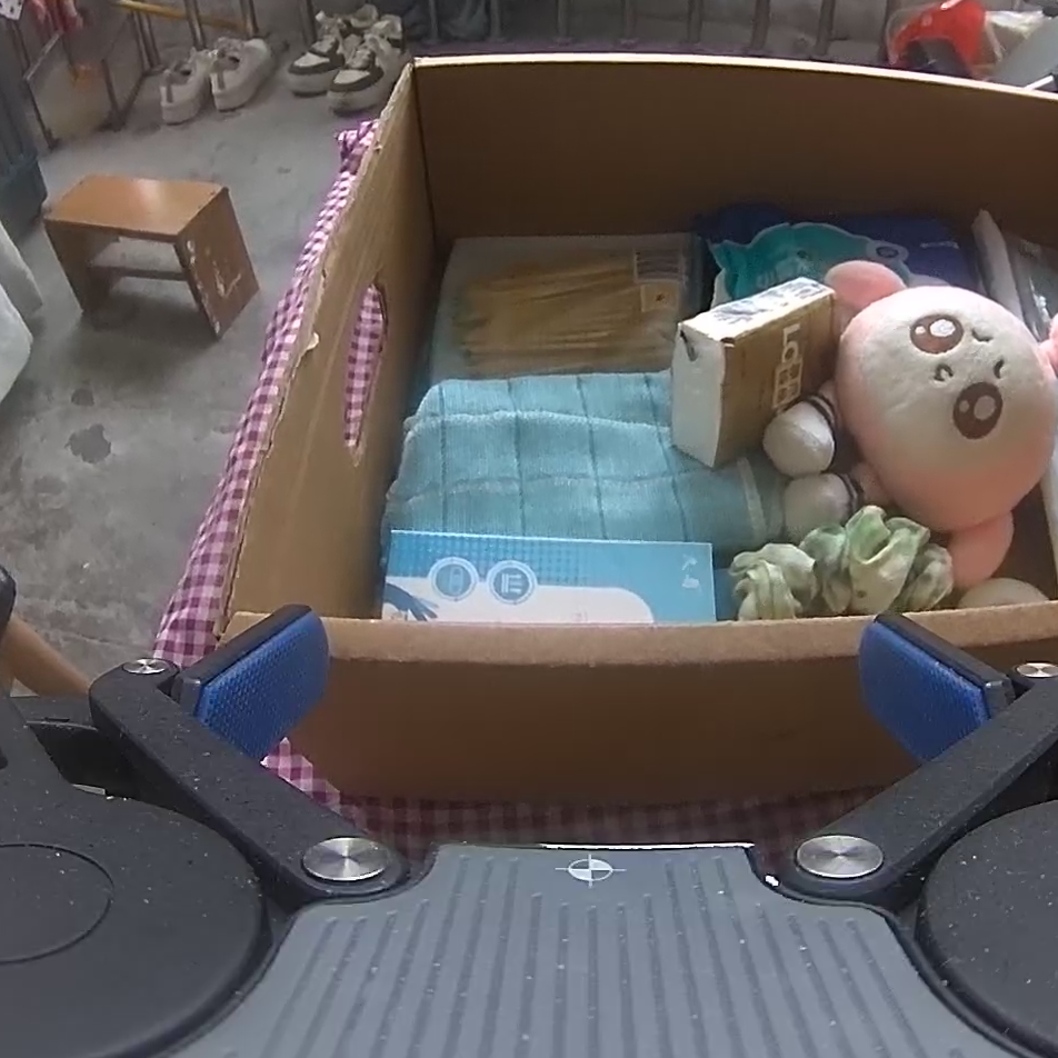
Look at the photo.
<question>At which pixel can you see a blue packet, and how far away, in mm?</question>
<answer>548,580, 259 mm</answer>
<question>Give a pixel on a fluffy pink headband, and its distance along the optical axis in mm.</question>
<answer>I don't see the fluffy pink headband anywhere in the frame.</answer>
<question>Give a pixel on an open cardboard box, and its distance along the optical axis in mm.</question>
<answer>592,691, 172 mm</answer>
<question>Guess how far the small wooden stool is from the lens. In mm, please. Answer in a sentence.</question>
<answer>It's roughly 966 mm from the lens.</answer>
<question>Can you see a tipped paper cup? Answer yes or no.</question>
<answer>no</answer>
